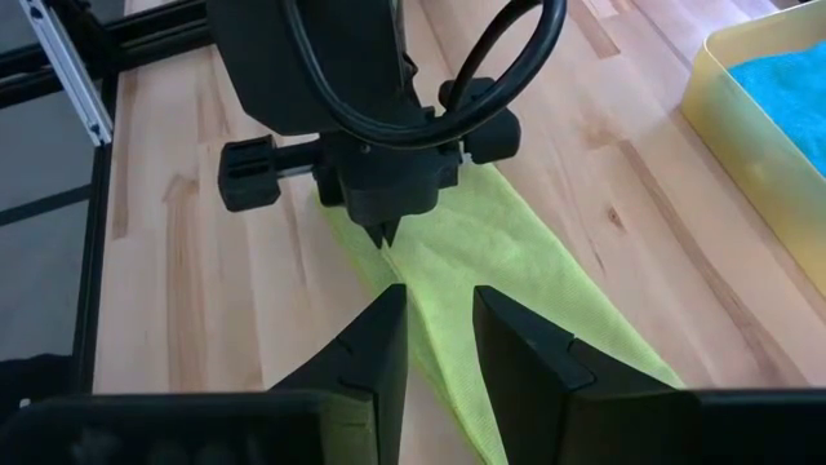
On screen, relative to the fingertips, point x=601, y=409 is lower.
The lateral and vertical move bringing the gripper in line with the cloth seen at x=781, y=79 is 28.7 cm right and 5.1 cm up.
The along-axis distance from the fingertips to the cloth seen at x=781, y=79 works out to 26.1 cm.
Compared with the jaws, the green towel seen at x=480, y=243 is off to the right.
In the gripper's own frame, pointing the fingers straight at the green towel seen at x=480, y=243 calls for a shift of 4.5 cm right and 7.6 cm down.
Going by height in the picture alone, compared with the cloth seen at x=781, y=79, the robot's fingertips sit lower.
